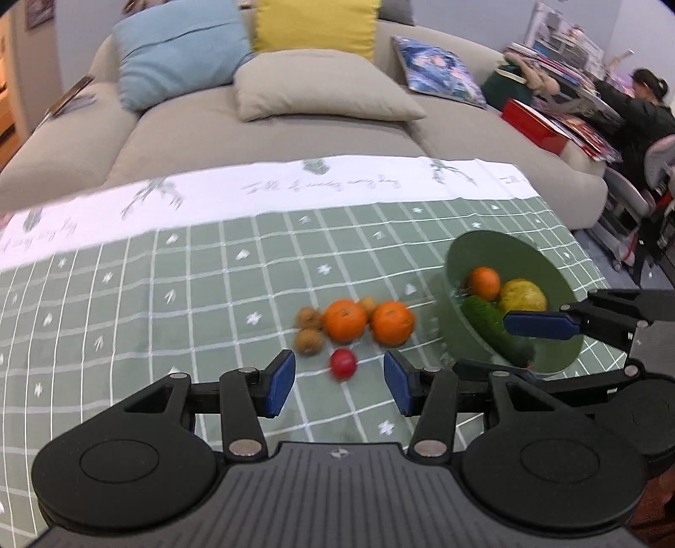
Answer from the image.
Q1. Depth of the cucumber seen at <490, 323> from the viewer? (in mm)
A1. ~281 mm

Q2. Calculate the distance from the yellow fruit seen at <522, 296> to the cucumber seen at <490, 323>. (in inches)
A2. ~3.4 in

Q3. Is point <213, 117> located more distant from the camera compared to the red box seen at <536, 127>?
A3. no

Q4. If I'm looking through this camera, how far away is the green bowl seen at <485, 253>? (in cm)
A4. ~36.7 cm

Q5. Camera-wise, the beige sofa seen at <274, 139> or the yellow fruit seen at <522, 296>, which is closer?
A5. the yellow fruit

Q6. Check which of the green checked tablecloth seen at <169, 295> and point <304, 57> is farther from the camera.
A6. point <304, 57>

